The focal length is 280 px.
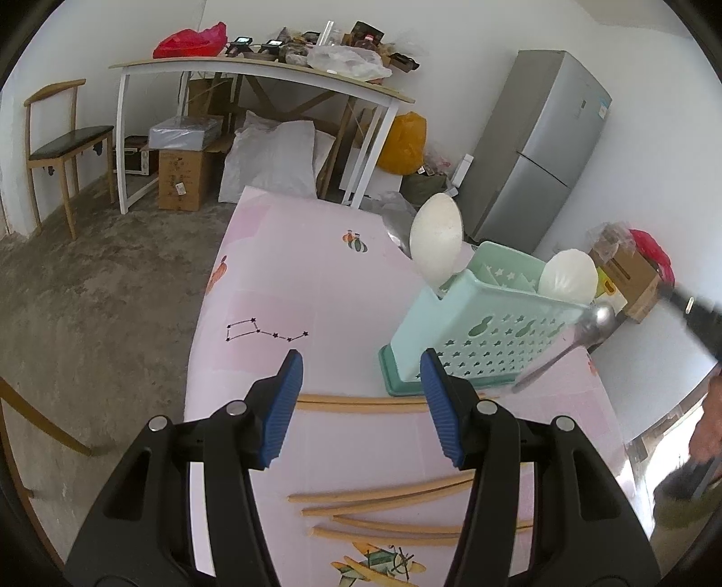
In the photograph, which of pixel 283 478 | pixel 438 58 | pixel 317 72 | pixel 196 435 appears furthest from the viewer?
pixel 438 58

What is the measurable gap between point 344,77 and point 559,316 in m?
0.823

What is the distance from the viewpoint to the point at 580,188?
59.95 inches

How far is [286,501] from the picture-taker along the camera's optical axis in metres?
0.145

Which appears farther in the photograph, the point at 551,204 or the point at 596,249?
the point at 551,204

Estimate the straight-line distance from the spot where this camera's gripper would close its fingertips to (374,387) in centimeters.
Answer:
13.0

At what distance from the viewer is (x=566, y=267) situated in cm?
23.2

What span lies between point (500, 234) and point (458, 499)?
1.974 metres

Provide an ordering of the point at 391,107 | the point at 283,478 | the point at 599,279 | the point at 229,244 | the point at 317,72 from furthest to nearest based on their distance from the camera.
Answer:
the point at 599,279 → the point at 391,107 → the point at 317,72 → the point at 229,244 → the point at 283,478

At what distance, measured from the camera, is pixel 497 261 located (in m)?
0.235

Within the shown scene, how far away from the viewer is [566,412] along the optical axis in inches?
11.57

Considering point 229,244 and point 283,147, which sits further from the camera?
point 283,147

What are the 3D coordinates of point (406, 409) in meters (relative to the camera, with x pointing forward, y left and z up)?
(0.238, -0.040, -0.113)

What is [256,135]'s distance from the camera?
110.0 cm

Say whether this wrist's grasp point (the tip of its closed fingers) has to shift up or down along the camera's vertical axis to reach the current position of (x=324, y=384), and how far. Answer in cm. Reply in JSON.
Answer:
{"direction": "down", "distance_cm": 5.0}

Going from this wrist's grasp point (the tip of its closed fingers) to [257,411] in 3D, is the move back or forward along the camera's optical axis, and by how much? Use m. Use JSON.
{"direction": "back", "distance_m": 0.055}

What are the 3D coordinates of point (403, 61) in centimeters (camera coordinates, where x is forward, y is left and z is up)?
(138.4, -27.0, 150.1)

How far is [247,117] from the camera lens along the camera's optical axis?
116.8cm

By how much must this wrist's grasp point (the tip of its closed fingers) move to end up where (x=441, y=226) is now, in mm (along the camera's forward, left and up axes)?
(24, -46, 70)

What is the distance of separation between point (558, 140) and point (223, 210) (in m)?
2.090

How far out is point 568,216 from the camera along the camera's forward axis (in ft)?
5.433

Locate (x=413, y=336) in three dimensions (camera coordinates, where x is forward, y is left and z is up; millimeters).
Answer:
(225, -41, -40)

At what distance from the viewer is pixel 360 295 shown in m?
0.337

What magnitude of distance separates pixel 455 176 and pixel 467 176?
135 millimetres

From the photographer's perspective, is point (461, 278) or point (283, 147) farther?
point (283, 147)

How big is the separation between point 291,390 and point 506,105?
228.1 cm

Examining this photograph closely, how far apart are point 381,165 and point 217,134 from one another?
97.1 cm
